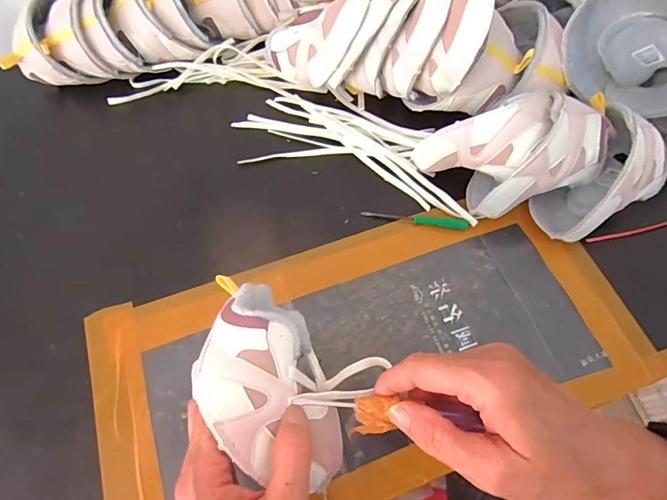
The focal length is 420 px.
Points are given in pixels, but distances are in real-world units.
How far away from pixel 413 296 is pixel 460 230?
82mm

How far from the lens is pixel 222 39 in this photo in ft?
1.640

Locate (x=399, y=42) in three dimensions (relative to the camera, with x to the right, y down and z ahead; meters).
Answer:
(0.061, -0.193, 0.387)

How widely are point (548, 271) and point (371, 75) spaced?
0.252 m

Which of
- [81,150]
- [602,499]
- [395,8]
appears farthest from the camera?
[81,150]

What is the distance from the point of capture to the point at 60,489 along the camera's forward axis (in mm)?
306

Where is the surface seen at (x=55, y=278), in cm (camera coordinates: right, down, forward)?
(-24.9, 2.6, 37.3)

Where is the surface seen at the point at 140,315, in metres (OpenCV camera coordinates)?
(-0.169, 0.057, 0.366)

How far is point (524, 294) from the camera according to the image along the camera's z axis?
360mm

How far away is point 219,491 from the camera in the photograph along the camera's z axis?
0.212 meters

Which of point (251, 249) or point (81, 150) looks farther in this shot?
point (81, 150)

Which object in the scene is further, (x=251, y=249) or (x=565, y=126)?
(x=251, y=249)

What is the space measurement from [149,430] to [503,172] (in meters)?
0.361

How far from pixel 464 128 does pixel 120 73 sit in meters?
0.391

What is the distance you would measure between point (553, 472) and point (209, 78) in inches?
19.38

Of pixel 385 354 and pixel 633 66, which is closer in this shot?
pixel 385 354

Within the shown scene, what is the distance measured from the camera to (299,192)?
1.386ft

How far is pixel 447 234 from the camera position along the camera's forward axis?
1.278ft

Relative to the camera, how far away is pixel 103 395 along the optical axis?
1.096ft

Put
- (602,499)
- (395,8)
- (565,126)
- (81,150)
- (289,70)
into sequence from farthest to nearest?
1. (81,150)
2. (289,70)
3. (395,8)
4. (565,126)
5. (602,499)

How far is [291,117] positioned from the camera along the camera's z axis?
0.463 metres

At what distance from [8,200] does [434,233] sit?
434 millimetres

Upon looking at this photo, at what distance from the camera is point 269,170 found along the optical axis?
0.434 meters
